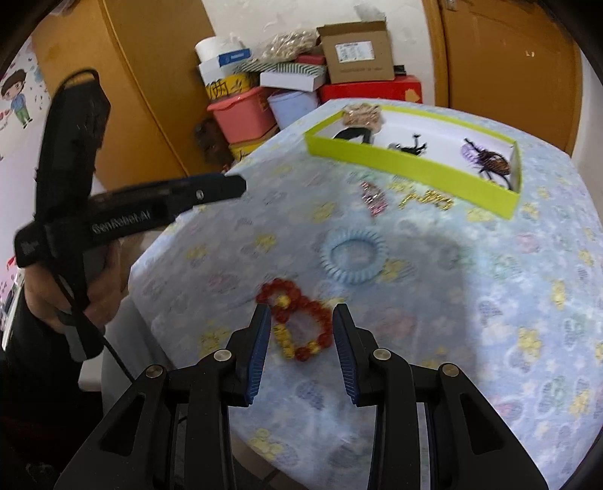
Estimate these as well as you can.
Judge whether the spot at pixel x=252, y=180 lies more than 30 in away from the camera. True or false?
False
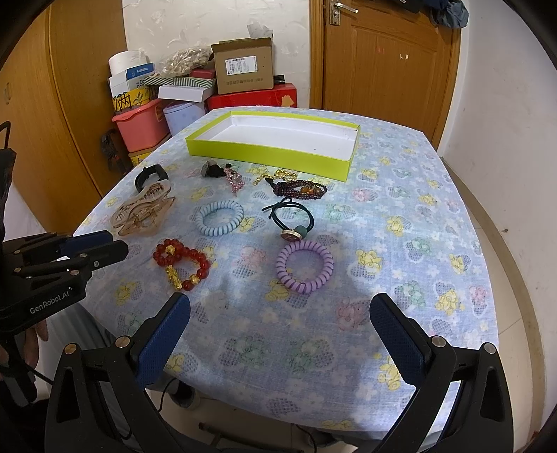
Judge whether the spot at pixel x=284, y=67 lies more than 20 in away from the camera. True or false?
True
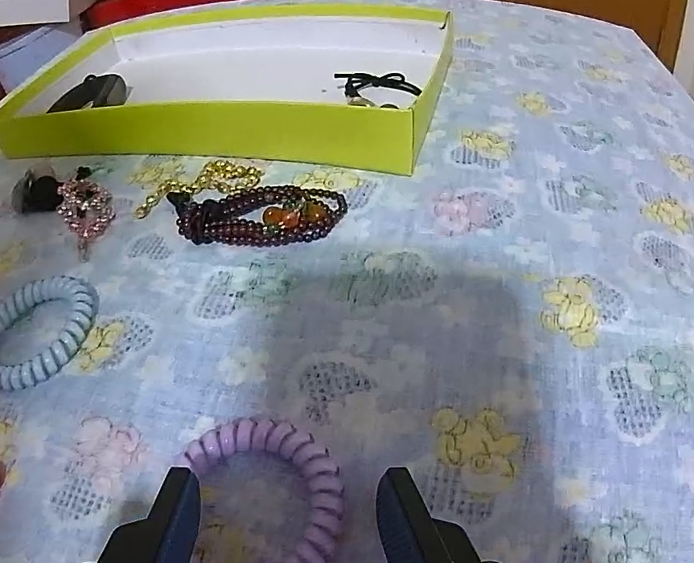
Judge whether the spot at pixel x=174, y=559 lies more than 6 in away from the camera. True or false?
False
